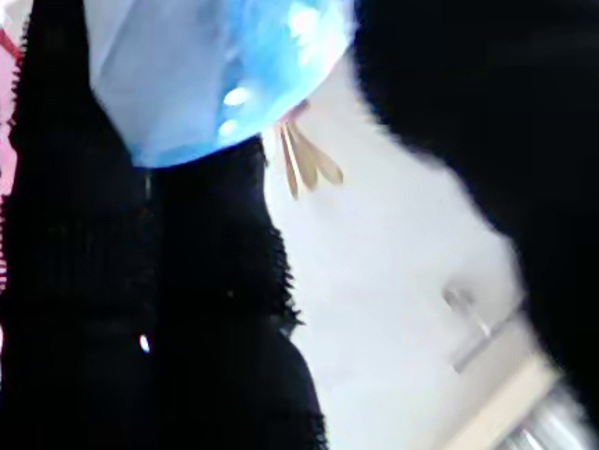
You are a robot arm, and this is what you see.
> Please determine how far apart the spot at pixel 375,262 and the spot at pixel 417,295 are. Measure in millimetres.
52 mm
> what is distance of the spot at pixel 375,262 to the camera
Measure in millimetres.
842 mm
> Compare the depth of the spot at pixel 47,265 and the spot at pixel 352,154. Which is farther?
The spot at pixel 352,154
